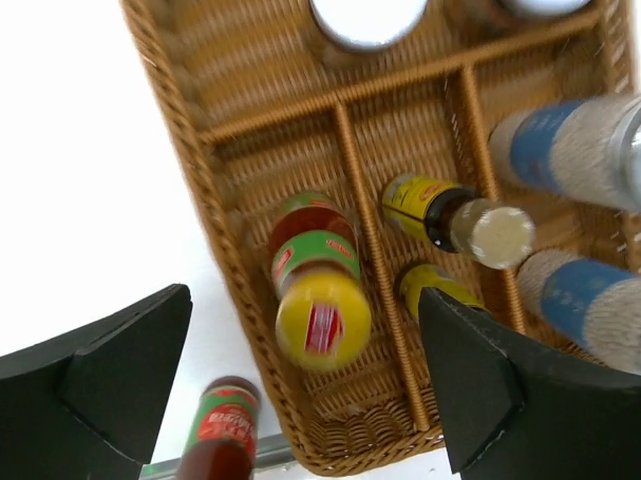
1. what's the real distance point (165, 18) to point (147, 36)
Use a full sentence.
Measured in 3D, the distance from point (165, 18) to point (147, 36) is 1.3 in.
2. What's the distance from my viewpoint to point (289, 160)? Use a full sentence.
The distance from the camera to point (289, 160) is 12.4 in.
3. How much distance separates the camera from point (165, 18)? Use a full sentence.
Seen from the camera, point (165, 18) lies at a depth of 10.4 in.
